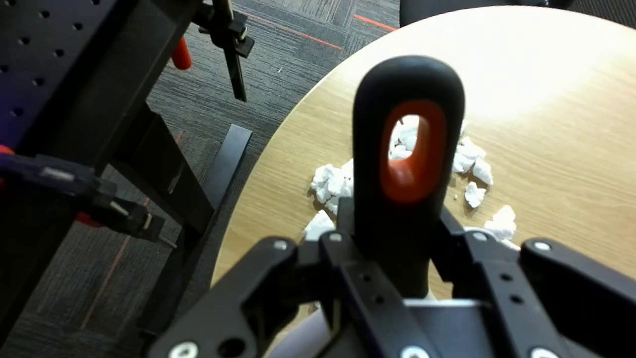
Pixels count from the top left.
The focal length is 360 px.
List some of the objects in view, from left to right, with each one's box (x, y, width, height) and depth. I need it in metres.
1. black metal workbench: [0, 0, 251, 346], 0.272 m
2. white foam piece: [310, 164, 23, 26], 0.404 m
3. white foam piece: [315, 184, 17, 20], 0.397 m
4. white foam piece: [327, 169, 18, 27], 0.398 m
5. white foam piece: [340, 158, 14, 21], 0.411 m
6. white foam piece: [452, 153, 23, 20], 0.430 m
7. white foam piece: [456, 136, 30, 24], 0.440 m
8. white foam piece: [465, 181, 21, 27], 0.423 m
9. white foam piece: [473, 158, 20, 27], 0.430 m
10. white foam piece: [492, 205, 24, 16], 0.425 m

